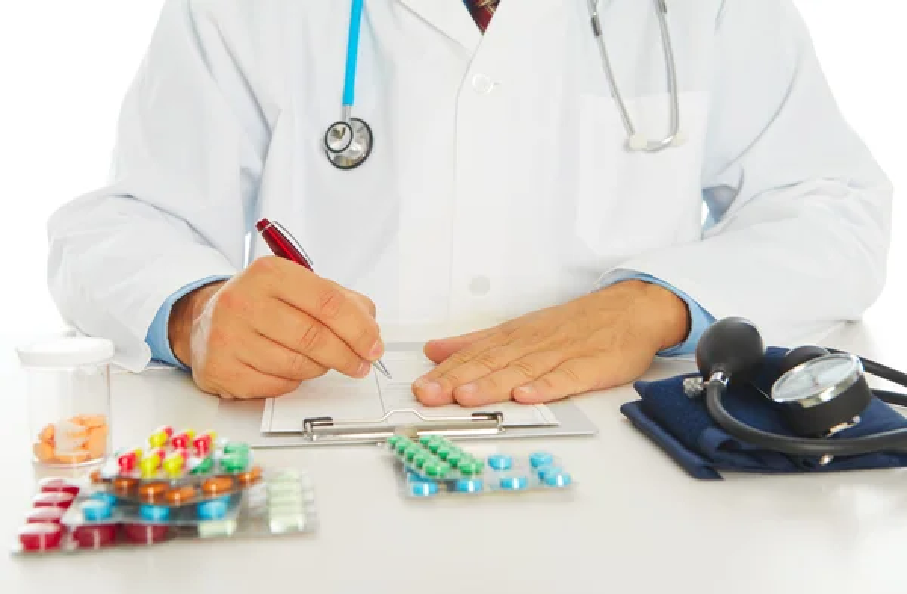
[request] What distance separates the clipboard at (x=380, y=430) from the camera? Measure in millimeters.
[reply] 986 mm
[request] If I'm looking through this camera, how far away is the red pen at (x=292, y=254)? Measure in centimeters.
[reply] 110.3 cm
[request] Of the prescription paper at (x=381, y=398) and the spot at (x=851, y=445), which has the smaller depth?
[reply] The spot at (x=851, y=445)
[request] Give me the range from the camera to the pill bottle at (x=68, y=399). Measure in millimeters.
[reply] 966 mm
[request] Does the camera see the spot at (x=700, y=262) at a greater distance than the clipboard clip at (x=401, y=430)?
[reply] Yes
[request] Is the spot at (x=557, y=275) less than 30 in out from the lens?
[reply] No
